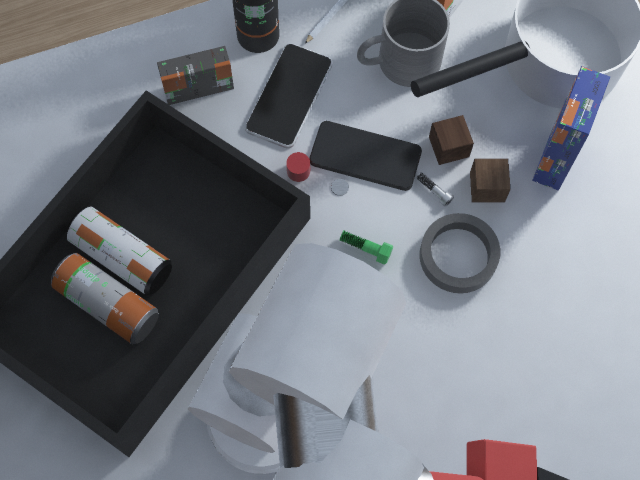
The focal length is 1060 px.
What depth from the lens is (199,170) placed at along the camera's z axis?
1.41 m

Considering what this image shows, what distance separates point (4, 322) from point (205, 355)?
0.26 m

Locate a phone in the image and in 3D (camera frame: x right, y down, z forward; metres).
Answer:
[365, 155], at (0.061, -0.113, 1.413)

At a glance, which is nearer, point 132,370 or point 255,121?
point 132,370

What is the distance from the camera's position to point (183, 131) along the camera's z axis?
4.522ft

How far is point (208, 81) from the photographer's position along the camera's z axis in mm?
1418

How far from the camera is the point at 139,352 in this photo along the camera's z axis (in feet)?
4.33

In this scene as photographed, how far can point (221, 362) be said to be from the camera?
1.09 m

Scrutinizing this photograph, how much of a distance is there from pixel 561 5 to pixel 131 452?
850 millimetres

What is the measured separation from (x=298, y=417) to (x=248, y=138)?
69.6 centimetres

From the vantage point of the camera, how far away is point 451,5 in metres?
1.47

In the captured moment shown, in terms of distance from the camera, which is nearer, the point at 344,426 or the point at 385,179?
the point at 344,426

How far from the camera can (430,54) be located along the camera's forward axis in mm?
1387

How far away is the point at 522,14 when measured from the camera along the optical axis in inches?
58.23

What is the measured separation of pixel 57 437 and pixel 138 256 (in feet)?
0.79

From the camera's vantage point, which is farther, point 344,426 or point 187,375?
point 187,375

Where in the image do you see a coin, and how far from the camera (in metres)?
(339,187), 1.403 metres

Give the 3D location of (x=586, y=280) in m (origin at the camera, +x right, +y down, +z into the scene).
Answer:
(0.343, 0.052, 1.361)

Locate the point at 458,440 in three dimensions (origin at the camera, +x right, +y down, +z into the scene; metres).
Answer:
(0.168, 0.244, 1.286)
